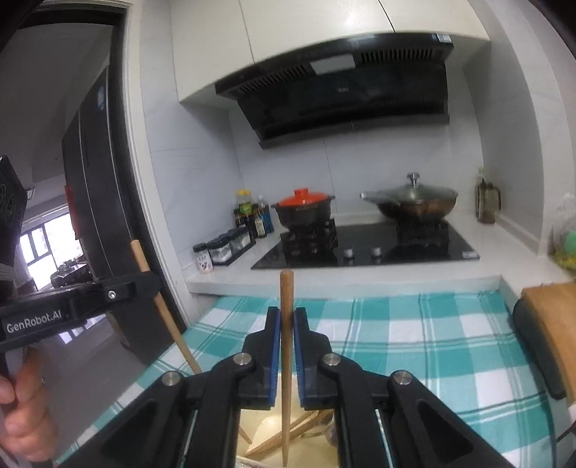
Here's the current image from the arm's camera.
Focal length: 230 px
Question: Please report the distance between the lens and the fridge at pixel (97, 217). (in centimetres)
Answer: 88.6

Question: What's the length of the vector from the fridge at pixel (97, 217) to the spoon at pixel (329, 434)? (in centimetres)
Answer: 127.9

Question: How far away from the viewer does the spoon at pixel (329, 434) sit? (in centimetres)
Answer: 16.7

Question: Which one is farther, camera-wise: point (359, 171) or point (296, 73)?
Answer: point (359, 171)

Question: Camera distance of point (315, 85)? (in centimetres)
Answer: 77.3

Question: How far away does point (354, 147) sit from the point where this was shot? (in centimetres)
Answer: 98.9

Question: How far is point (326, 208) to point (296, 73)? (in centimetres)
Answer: 53.3

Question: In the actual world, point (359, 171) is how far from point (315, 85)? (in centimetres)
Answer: 44.2

